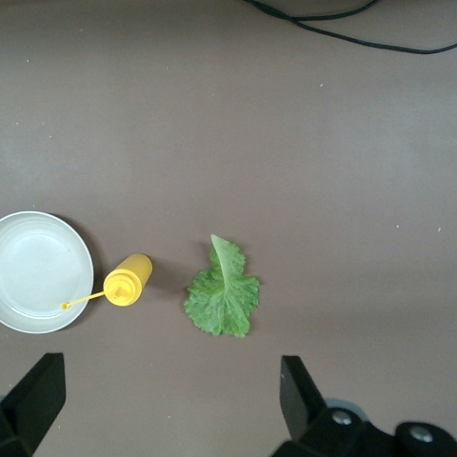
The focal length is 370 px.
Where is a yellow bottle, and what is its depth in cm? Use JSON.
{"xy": [125, 283], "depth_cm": 44.7}
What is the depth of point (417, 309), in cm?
58.4
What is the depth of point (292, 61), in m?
0.559
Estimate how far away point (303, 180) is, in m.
0.575
